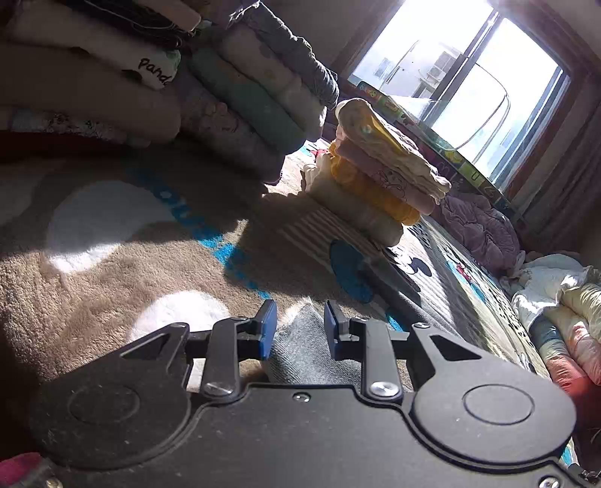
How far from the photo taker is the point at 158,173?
0.876 feet

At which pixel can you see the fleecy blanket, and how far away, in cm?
(113,270), 15.6 cm

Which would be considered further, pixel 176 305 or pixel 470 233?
pixel 470 233

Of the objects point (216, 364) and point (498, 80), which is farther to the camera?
point (498, 80)

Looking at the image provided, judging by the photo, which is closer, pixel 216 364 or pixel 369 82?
pixel 216 364

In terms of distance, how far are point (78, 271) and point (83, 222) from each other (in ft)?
0.158

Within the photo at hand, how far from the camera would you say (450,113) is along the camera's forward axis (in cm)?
157.9

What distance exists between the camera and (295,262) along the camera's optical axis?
0.975ft

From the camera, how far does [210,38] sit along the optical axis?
0.864 ft

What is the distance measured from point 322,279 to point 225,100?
0.257 m

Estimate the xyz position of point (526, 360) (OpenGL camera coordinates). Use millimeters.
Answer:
(644, -342, -552)

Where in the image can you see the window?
(470, 75)

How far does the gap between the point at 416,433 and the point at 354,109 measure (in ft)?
1.382

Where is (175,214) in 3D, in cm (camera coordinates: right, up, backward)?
(-11.7, 2.6, -24.0)

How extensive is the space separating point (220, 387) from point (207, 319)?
0.417 feet

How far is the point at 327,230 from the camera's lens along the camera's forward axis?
1.365 feet

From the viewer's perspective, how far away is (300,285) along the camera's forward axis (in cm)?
27.1

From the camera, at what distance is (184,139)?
0.330m

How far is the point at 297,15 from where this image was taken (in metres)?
1.596
